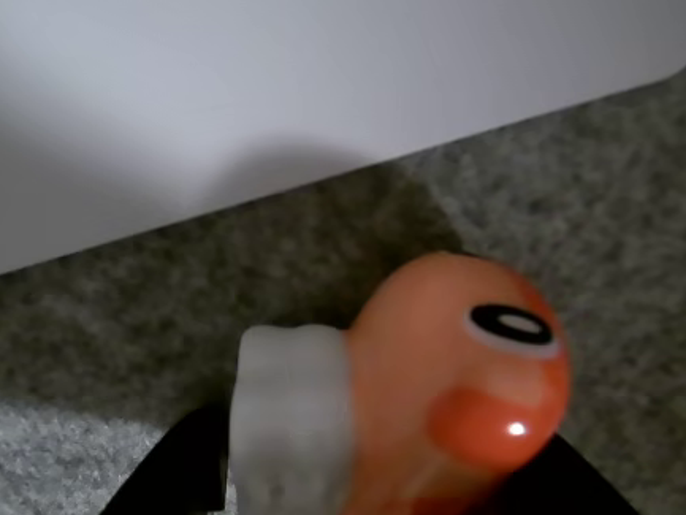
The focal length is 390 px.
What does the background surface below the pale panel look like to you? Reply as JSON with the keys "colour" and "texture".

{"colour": "grey", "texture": "speckled, like felt or carpet"}

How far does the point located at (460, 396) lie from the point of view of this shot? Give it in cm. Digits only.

7.1

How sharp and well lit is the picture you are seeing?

It is somewhat soft and dim, with dark shadows.

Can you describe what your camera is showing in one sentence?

A glossy orange toy-like object with a painted black-and-white eye, a rounded red bump and a whitish section sits between dark gripper fingers, with a grey textured surface and a smooth pale panel behind it.

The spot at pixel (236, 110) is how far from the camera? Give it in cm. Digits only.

8.1

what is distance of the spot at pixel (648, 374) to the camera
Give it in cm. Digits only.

12.1

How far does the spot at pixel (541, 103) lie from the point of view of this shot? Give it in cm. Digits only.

9.0

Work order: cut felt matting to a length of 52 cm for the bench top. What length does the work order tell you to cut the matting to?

52 cm

